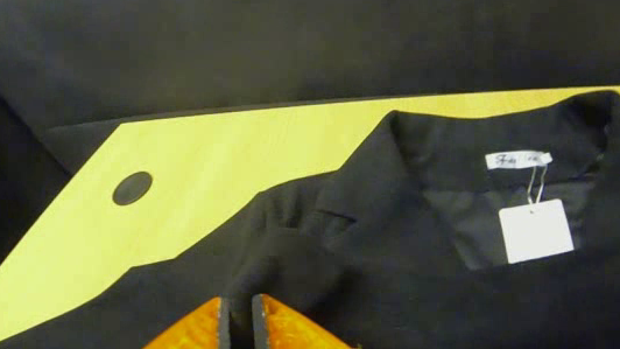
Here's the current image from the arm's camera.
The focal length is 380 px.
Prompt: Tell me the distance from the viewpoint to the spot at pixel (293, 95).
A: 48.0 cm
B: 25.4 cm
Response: A

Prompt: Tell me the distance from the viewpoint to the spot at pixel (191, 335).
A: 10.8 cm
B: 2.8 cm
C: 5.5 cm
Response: A

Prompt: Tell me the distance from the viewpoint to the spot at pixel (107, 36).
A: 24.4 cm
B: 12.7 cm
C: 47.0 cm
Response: C

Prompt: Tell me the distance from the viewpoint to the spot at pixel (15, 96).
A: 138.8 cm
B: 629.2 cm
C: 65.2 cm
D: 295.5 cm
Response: C

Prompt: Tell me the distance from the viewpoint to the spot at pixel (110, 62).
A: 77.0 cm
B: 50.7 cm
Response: B

